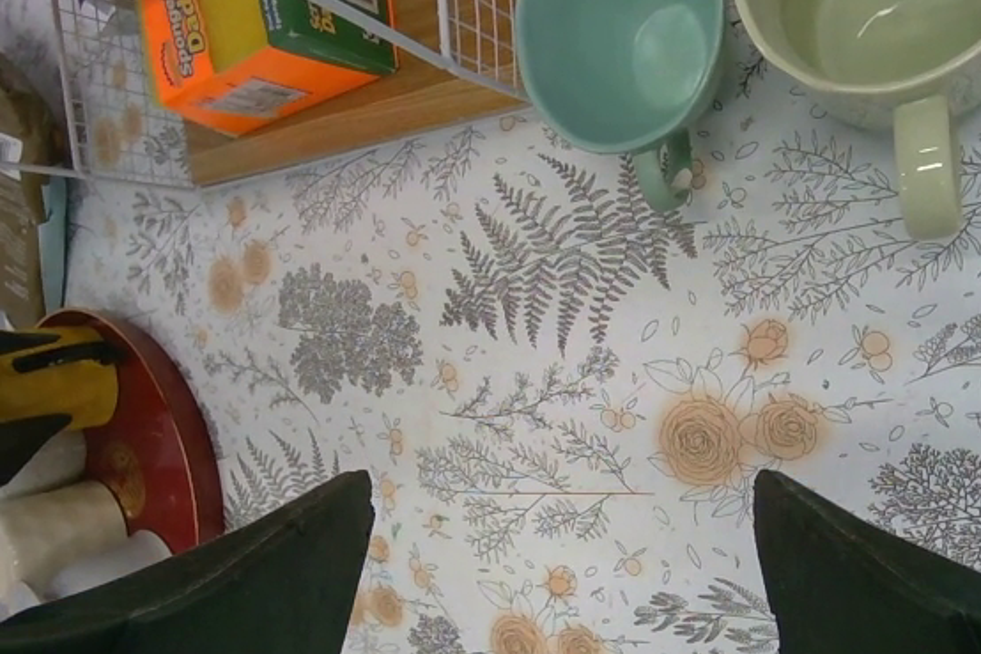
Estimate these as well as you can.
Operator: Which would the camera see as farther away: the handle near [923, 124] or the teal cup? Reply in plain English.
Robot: The teal cup, it's more distant.
